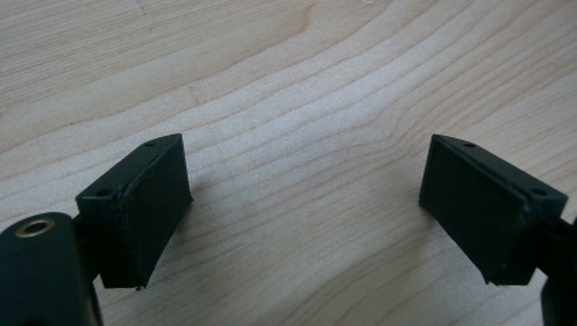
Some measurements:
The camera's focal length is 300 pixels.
Looking through the camera, pixel x=562, y=60 is about 0.132 m away.
From the viewpoint of this photo, pixel x=350, y=276 is 0.095 m away.
From the viewpoint of this photo, pixel x=63, y=254 is 0.055 m away.
In this image, the depth of pixel x=343, y=140 is roughly 0.113 m.
The straight-line distance between pixel x=343, y=140 and pixel x=63, y=254 is 0.090 m.
Pixel x=185, y=205 has a depth from the camera of 0.096 m.
